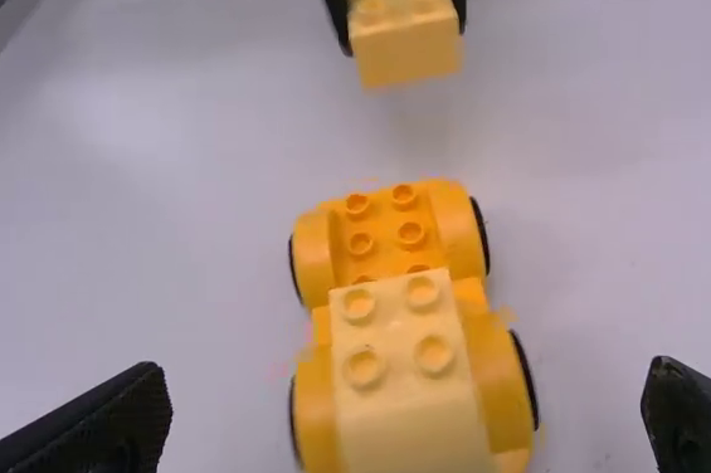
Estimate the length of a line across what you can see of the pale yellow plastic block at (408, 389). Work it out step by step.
True size ≈ 3.1 cm
Edges: (335, 407), (471, 375)
Size in pixels = sqrt((471 - 335)^2 + (407 - 375)^2) = 140 px
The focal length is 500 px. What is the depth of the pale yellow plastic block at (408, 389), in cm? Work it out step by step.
Depth = focal length * true size / size in pixels = 500 * 3.1 / 140 = 11.1 cm
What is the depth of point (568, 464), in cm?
13.0
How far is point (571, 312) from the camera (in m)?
0.157
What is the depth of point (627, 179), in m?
0.186
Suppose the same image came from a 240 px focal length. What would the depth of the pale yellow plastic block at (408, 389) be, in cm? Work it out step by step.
Depth = focal length * true size / size in pixels = 240 * 3.1 / 140 = 5.3 cm
